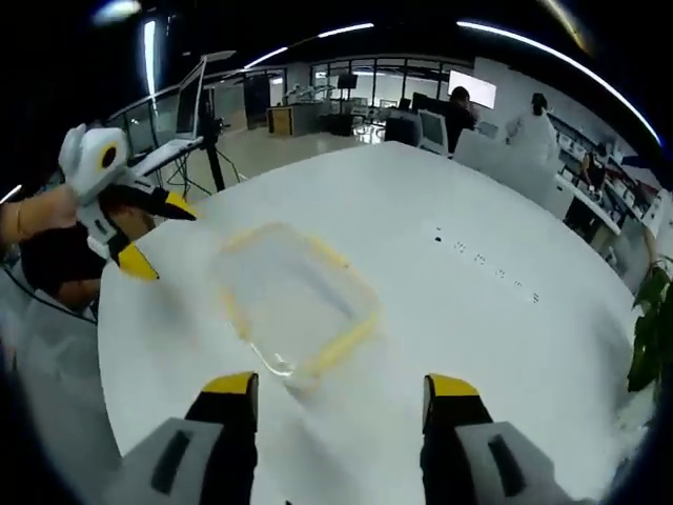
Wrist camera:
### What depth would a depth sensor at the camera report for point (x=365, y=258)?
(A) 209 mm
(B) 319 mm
(B) 319 mm

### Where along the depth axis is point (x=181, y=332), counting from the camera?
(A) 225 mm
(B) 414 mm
(A) 225 mm

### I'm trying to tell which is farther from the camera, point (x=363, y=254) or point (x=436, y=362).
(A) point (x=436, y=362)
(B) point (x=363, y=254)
(B) point (x=363, y=254)

